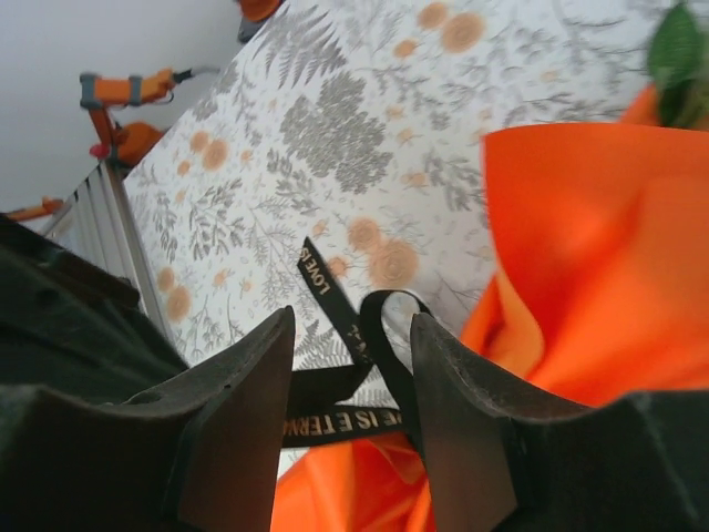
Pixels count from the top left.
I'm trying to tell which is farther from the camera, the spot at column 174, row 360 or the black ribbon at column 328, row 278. The black ribbon at column 328, row 278.
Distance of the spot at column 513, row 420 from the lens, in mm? 52 mm.
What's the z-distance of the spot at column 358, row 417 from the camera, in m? 0.27 m.
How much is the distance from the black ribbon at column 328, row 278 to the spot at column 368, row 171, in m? 0.11 m.
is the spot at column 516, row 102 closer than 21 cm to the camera No.
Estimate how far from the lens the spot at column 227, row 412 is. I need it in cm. 7 cm.
